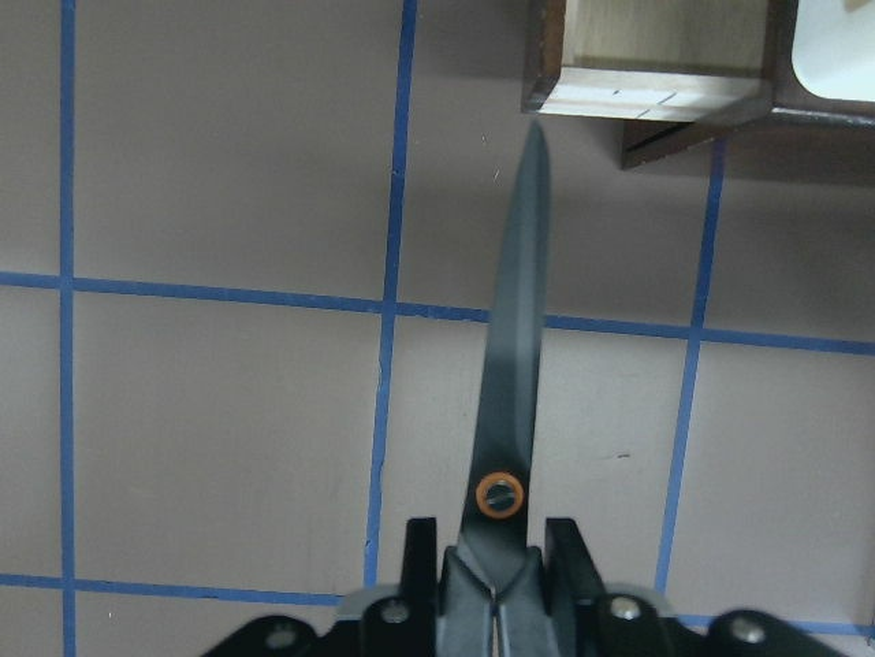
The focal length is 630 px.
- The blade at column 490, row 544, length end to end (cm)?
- It comes to about 9.3 centimetres.
